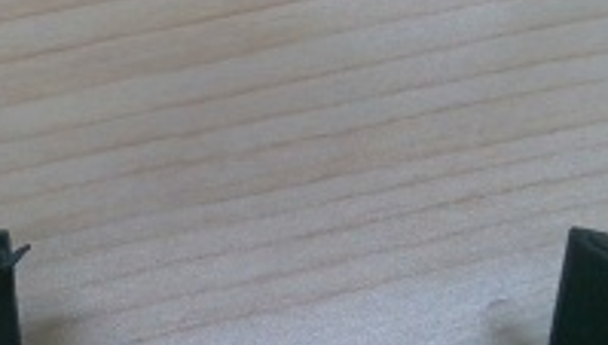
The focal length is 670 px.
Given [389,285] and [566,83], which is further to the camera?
[566,83]

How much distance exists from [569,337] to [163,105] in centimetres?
8.0

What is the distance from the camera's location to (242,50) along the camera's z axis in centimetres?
13.7

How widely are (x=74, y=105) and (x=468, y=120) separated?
7.6 cm

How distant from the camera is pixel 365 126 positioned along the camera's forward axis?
5.12 inches

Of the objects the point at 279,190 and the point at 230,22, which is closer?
the point at 279,190

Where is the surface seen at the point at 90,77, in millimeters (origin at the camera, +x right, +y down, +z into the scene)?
(-43, -19, 130)

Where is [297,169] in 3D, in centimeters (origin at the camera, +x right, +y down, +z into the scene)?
(-0.2, 0.0, 12.3)

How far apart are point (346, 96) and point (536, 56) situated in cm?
4.0

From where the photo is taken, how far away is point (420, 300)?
11.2 cm

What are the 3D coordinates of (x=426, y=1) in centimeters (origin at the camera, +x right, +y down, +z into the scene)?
(2.5, -3.6, 14.9)

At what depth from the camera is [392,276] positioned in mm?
114

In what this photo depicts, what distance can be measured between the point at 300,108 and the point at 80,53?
46 millimetres

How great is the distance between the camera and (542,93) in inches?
5.44

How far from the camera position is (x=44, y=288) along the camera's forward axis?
0.106 meters

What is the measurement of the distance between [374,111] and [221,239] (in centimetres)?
4.0

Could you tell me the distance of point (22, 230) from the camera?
0.363 ft

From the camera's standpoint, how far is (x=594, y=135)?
134 mm

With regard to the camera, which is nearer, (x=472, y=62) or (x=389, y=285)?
(x=389, y=285)

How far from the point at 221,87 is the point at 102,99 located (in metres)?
0.023

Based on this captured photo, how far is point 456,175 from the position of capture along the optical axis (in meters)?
0.126
